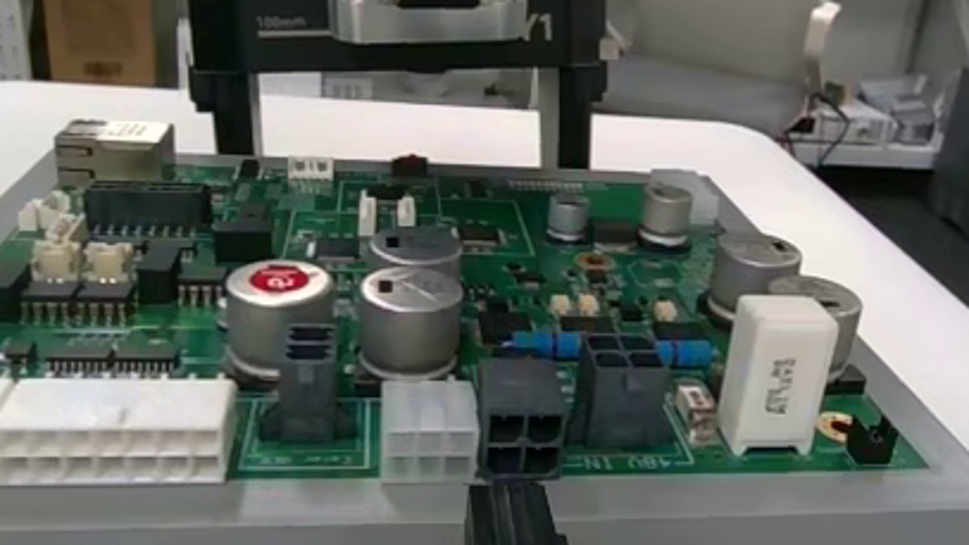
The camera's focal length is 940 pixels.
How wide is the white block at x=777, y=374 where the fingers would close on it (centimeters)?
1.6 centimeters.

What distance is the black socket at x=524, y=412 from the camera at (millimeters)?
133 millimeters.

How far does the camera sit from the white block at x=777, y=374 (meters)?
0.144 meters.

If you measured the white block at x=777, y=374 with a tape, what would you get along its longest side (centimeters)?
2.5 centimeters.

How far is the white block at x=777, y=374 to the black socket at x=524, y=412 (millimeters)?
40 millimeters.

